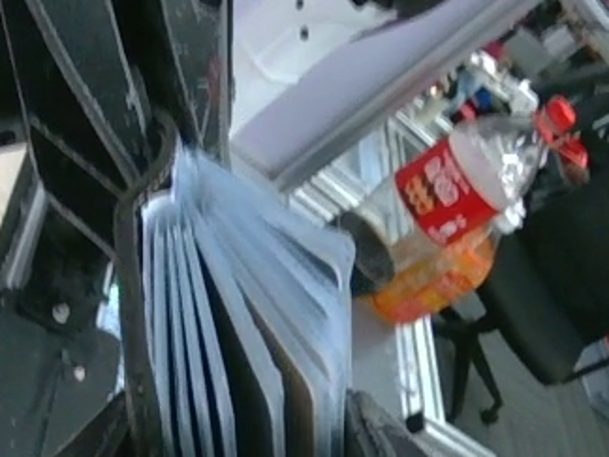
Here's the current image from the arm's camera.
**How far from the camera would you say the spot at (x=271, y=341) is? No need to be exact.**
Depth: 13 centimetres.

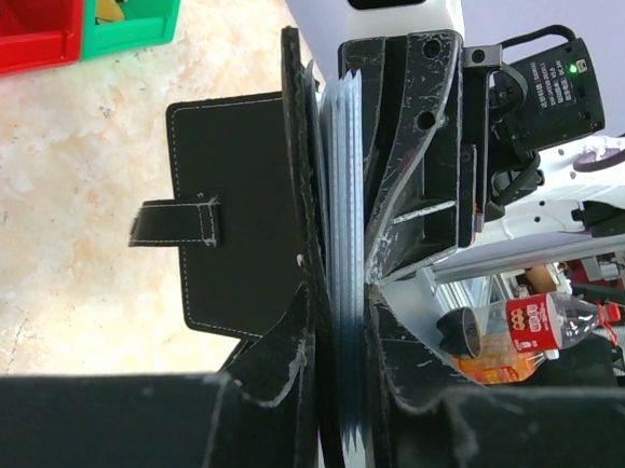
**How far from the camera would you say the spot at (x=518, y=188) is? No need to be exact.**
Depth: 33 centimetres.

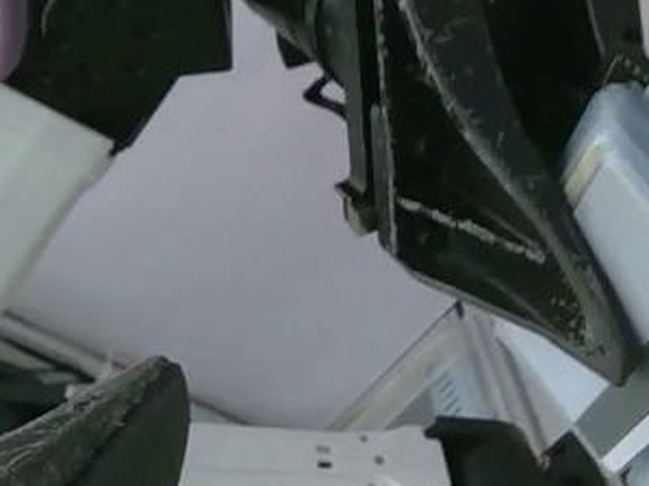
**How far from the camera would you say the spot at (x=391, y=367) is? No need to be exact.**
Depth: 87 centimetres.

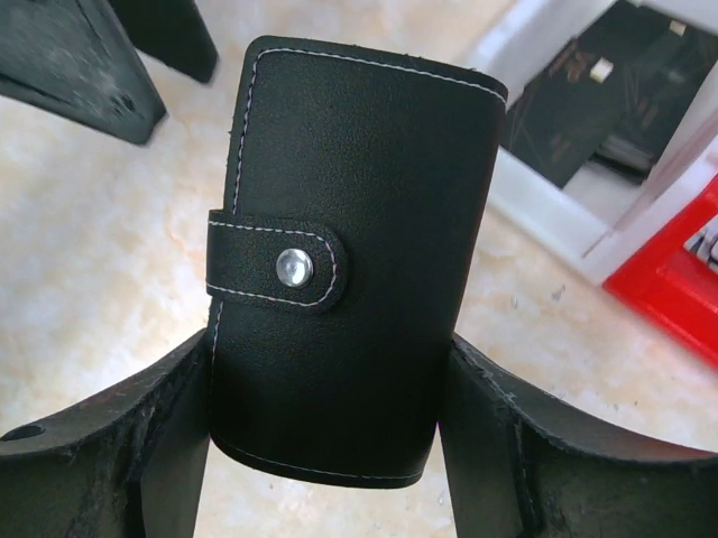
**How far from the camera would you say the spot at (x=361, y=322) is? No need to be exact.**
Depth: 11 centimetres.

